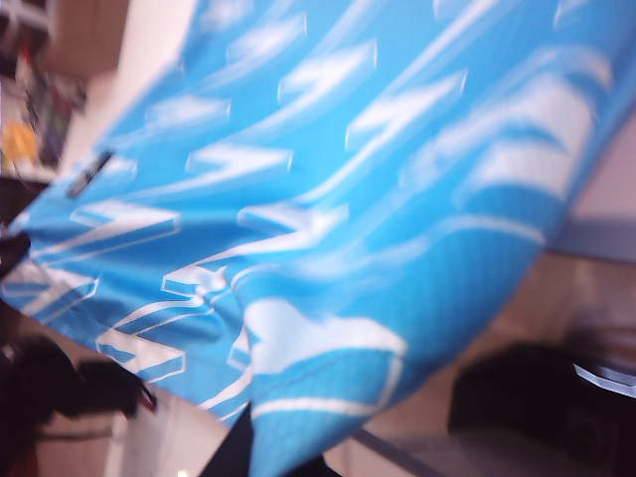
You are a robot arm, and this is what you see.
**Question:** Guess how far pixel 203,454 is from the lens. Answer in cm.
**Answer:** 41.6

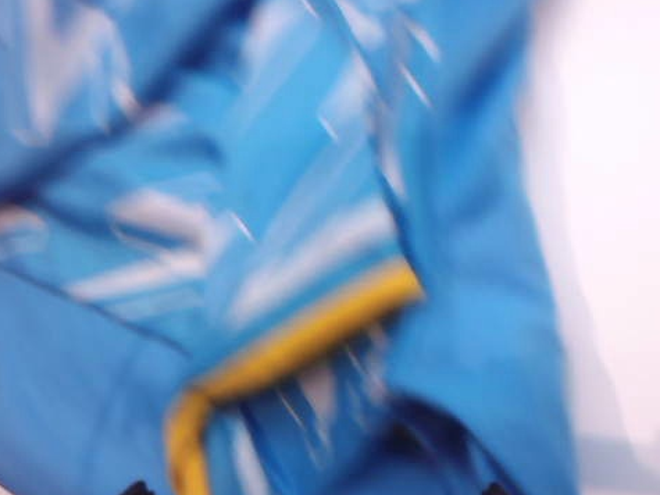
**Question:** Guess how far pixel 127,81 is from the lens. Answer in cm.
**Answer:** 28.3

